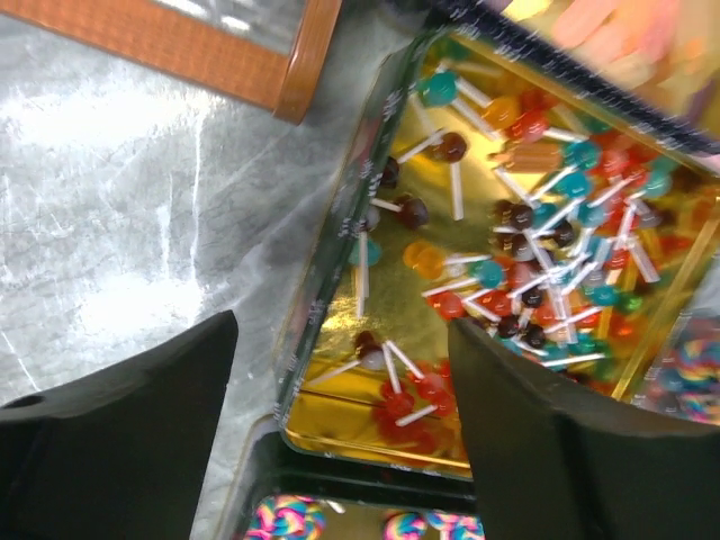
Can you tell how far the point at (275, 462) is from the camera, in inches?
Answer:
About 7.7 in.
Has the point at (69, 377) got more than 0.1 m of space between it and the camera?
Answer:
Yes.
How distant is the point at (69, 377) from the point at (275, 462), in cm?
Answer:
Around 10.4 cm.
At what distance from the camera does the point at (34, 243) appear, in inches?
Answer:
About 7.2 in.
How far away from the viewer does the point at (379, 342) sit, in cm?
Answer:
Close to 22.9 cm.
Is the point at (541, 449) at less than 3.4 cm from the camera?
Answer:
No.
